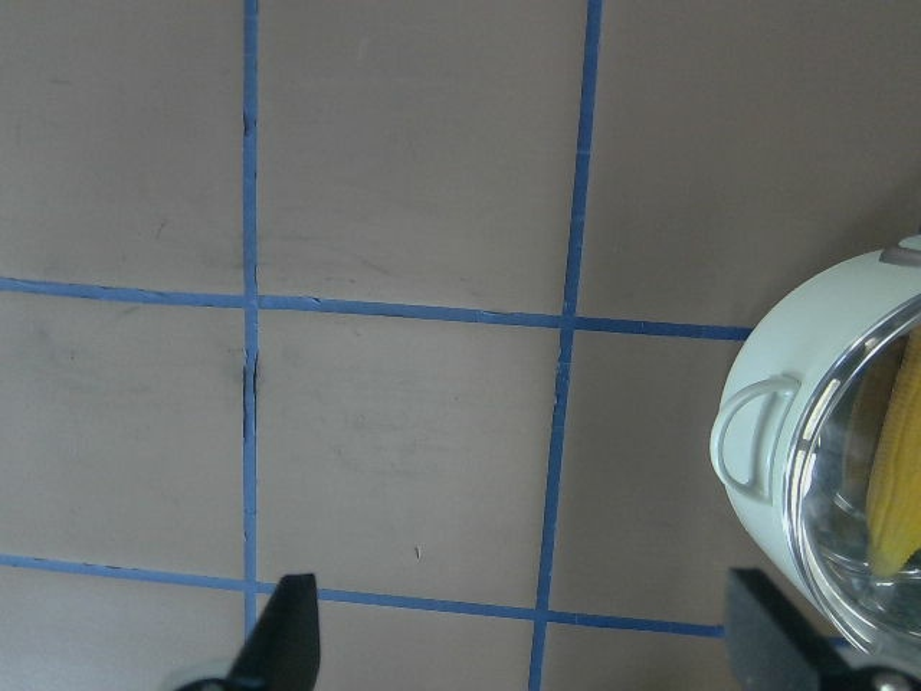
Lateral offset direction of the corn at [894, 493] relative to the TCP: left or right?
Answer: right
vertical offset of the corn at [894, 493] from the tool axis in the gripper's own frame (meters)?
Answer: 0.062 m down
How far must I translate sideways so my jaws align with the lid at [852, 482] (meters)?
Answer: 0.243 m to the right
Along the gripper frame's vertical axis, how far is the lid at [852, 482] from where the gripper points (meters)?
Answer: 0.061 m down
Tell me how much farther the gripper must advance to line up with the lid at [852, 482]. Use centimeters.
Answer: 27.1 cm
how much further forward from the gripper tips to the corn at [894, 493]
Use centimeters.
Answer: 25.4 cm
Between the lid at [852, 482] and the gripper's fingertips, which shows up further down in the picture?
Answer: the gripper's fingertips
